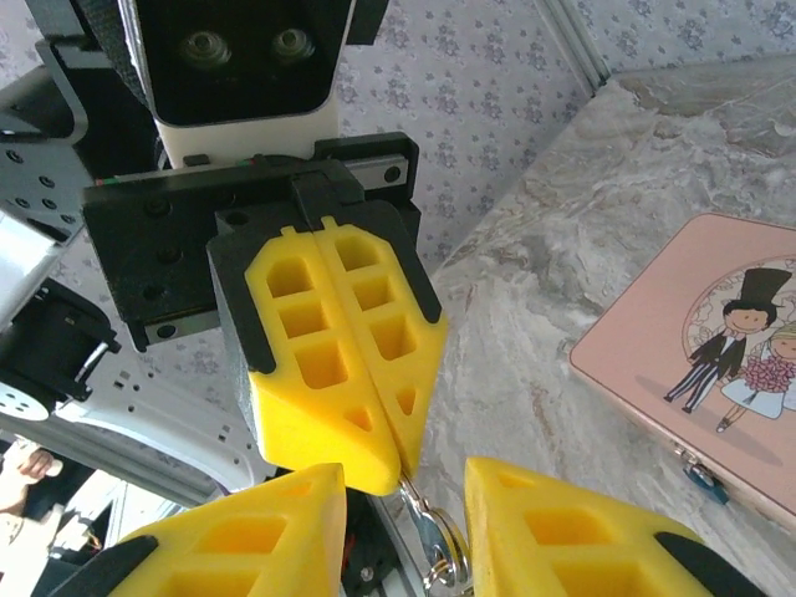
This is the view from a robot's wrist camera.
Relative to where the hand is now, is the tin at (x=672, y=336) left or right? right
How far back from the lens is the tin at (x=672, y=336) in cm? Round it. Digits only. 36
